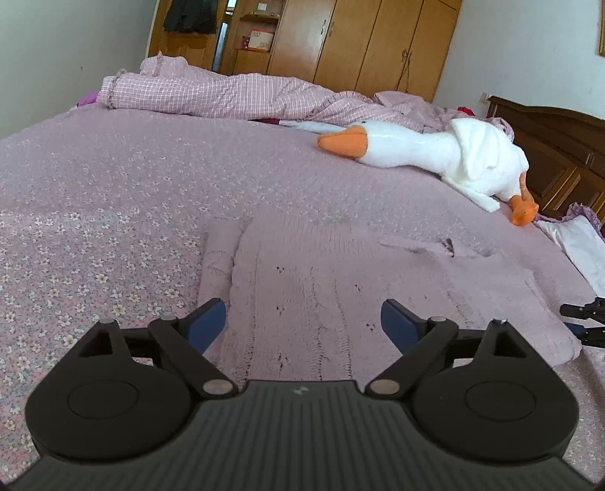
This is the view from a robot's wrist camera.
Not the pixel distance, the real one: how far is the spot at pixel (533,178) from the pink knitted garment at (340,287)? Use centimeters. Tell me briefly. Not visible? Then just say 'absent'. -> From the spot at pixel (533,178) to the pink knitted garment at (340,287) it is 155.5 centimeters.
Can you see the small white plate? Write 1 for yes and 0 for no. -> 0
